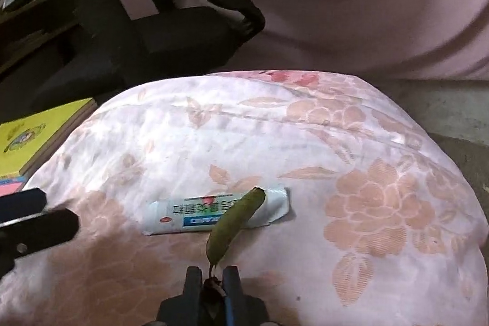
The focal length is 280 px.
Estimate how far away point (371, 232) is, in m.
0.120
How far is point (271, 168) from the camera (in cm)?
16.2
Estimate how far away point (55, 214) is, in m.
0.133
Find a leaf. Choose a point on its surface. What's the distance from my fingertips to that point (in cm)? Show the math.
Where the fingertips would meet: at (209, 279), depth ≈ 12.9 cm
Leaf: at (234, 219), depth ≈ 13.4 cm
Forward = object depth - fingertip depth = 13.4 - 12.9 = 0.5 cm
Right of the fingertips ≈ 1.2 cm
Down from the fingertips ≈ -2.8 cm
Total distance = √(forward² + right² + down²) = √(0.5² + 1.2² + (-2.8)²) = 3.1 cm
